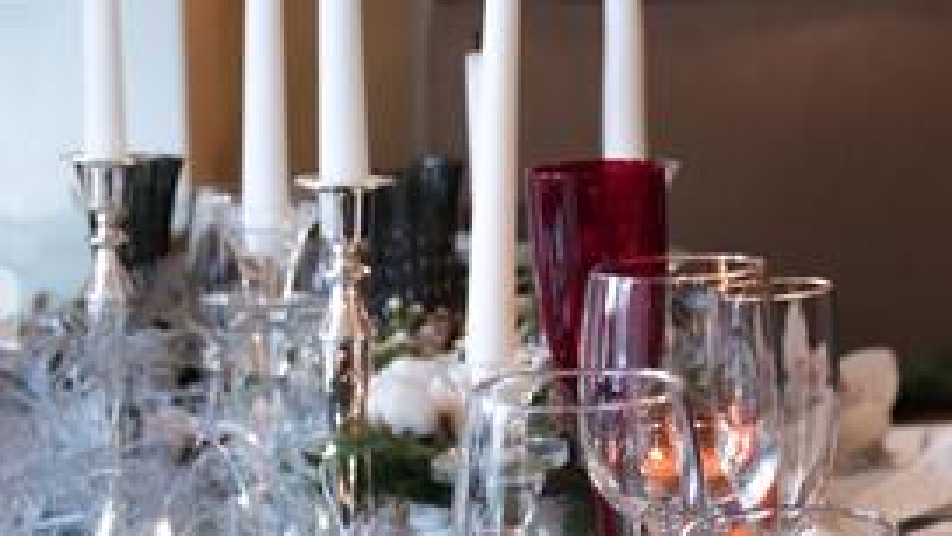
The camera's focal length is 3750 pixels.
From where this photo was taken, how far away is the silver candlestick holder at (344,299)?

Approximately 1.76 meters

